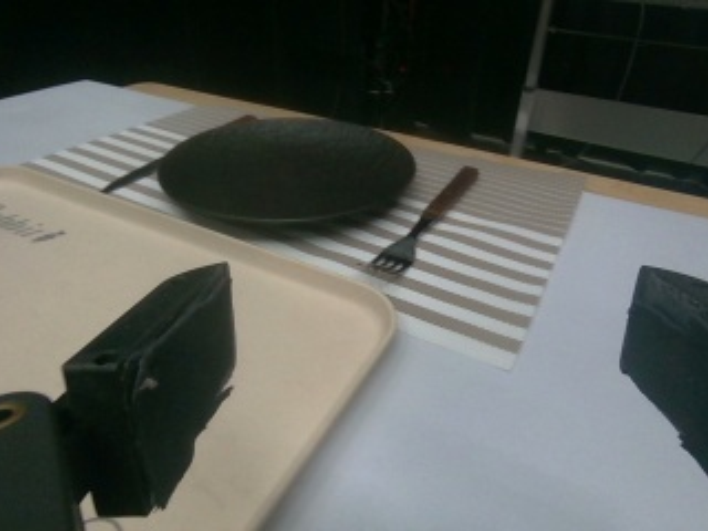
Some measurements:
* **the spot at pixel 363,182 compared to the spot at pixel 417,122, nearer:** spot at pixel 363,182
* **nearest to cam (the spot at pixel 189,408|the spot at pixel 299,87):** spot at pixel 189,408
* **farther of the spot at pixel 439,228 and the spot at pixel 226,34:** spot at pixel 226,34
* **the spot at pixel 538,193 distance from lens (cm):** 41
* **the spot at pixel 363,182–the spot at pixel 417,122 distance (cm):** 192
